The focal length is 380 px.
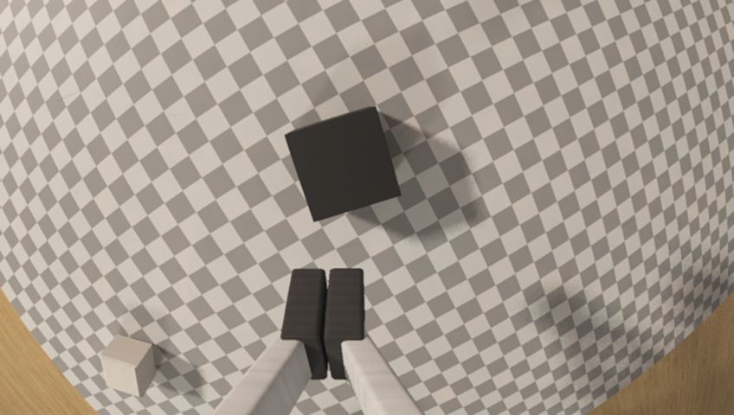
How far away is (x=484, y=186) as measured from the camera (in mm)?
186

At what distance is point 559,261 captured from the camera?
202 millimetres

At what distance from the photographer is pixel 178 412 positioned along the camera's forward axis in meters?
0.21

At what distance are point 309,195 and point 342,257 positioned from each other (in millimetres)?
55

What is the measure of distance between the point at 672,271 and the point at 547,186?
0.467ft

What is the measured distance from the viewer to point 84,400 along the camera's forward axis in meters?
0.93

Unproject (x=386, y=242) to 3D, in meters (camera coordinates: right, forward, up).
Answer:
(0.010, 0.190, -0.018)

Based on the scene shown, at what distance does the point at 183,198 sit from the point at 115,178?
0.137 feet

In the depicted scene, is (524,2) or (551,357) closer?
(524,2)

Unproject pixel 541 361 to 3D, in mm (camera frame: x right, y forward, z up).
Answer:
(116, 221, -103)

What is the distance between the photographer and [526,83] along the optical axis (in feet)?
0.57

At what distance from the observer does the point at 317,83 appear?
0.17 m

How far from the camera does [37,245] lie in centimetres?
17.4

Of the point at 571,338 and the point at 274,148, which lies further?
the point at 571,338

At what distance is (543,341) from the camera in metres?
0.22

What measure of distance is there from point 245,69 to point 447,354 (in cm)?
19.1

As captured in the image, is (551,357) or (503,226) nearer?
(503,226)
